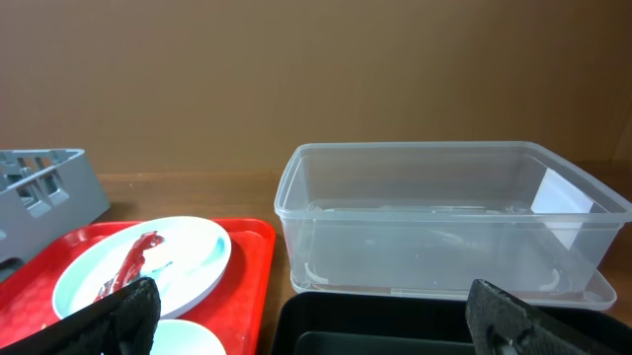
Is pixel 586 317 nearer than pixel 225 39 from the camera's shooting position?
Yes

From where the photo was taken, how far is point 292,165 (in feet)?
1.26

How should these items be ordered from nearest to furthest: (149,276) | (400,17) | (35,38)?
(149,276) → (400,17) → (35,38)

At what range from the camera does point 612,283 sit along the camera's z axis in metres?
0.33

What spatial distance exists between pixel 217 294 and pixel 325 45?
0.41 meters

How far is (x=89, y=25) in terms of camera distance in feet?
1.76

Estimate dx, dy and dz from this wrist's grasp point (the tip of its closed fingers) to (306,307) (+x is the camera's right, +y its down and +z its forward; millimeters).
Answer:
(-6, 82, 192)

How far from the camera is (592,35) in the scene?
1.624 feet

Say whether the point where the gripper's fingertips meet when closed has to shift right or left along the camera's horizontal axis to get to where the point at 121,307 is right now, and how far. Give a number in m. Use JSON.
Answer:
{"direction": "left", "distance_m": 0.046}

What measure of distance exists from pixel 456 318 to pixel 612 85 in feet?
1.74

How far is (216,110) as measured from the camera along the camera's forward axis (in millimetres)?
591

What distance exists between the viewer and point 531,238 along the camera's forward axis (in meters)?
0.28

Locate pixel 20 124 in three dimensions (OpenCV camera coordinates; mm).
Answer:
(-581, -103, 630)

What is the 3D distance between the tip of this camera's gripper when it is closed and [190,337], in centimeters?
20.4

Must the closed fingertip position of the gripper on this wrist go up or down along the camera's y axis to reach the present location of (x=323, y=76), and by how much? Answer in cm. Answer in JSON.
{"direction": "up", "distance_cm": 20.8}

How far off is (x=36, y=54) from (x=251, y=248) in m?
0.54

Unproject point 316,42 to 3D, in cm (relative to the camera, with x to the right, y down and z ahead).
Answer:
(0.6, -22.1, 52.7)

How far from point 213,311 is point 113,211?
312 mm

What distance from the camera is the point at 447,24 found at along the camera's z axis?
50.2 centimetres

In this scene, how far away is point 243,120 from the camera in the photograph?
597mm

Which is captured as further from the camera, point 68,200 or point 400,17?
point 400,17

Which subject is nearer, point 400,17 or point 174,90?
point 400,17

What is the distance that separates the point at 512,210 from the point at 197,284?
0.41 metres

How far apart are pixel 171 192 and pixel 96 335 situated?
539 millimetres

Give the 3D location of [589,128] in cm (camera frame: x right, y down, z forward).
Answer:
(48.8, -8.5, 56.1)

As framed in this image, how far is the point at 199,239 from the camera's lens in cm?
41.2

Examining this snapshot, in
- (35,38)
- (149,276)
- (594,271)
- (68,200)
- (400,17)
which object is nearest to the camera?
(594,271)
